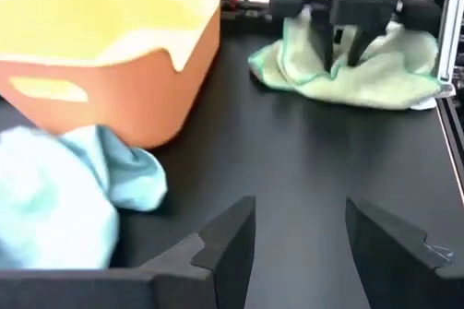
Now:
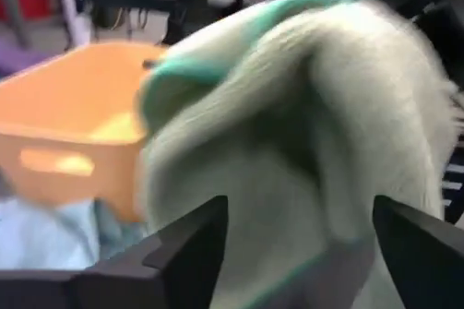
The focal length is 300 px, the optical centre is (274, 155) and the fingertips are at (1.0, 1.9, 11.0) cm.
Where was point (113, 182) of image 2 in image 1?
[112, 105]
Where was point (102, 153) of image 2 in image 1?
[90, 76]
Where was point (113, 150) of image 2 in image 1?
[99, 72]
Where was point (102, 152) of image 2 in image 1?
[89, 75]
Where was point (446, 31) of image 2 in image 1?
out of view
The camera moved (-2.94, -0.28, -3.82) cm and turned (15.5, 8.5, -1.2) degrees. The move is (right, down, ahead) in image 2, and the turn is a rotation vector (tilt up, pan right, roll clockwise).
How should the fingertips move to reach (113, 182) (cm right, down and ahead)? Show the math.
Match in image 1: (112, 105)
Lens distortion: small
Corrected for the turn = (112, 105) rotated by (-15.5, -8.5, 1.2) degrees = (51, 182)
Disparity in x = 51 - 113 = -62 px
Pixels from centre = 51 - 274 = -223 px
Depth = (focal length * move right - pixels from centre * move ahead) / disparity = (300 * (-2.94) - (-223) * (-3.82)) / (-62) = (-882 - 851.86) / (-62) = -1733.86 / (-62) = 28.0 cm
Right of the camera: about -15.3 cm
Down from the camera: about 2.5 cm
From the fingertips = (right, down, depth) - fingertips = (-15.3, 2.5, 28.0) - (1.0, 1.9, 11.0) = (-16.3, 0.6, 17.0) cm
Would the fingertips close on that exact spot? no
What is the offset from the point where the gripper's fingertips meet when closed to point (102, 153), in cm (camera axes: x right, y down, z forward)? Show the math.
Match in image 1: (90, 76)
Lens distortion: small
Corrected for the turn = (90, 76) rotated by (-15.5, -8.5, 1.2) degrees = (32, 151)
Disparity in x = 32 - 102 = -70 px
Pixels from centre = 32 - 274 = -242 px
Depth = (focal length * move right - pixels from centre * move ahead) / disparity = (300 * (-2.94) - (-242) * (-3.82)) / (-70) = (-882 - 924.44) / (-70) = -1806.44 / (-70) = 25.8 cm
Right of the camera: about -14.9 cm
Down from the camera: about -0.2 cm
From the fingertips = (right, down, depth) - fingertips = (-14.9, -0.2, 25.8) - (1.0, 1.9, 11.0) = (-15.9, -2.1, 14.8) cm
Would the fingertips close on that exact spot? no
